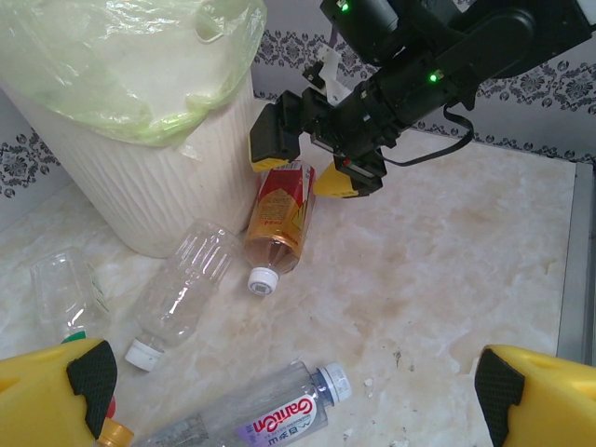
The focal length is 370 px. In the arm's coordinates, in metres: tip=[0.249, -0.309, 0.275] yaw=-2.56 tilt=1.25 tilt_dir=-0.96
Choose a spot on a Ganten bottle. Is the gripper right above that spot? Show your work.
Ganten bottle: pixel (271, 413)
Where the gripper would land: below the image
Offset right in the image ≈ -0.036 m
Offset up in the image ≈ 0.057 m
Image right, in the arm's axes = (cos(yaw), sin(yaw)) = (cos(-2.56), sin(-2.56)) = (-0.836, -0.549)
Image up, in the arm's axes = (-sin(yaw), cos(yaw)) = (0.549, -0.836)
Move = offset right × image right + offset up × image up = -0.036 × (-0.836, -0.549) + 0.057 × (0.549, -0.836) = (0.061, -0.028) m
New position = tip + move = (0.249, -0.309) + (0.061, -0.028) = (0.310, -0.337) m
Length of the move = √(0.061² + (-0.028)²) = 0.067 m
Lined up (within 0.02 m)? 0.067 ≥ 0.02, so no
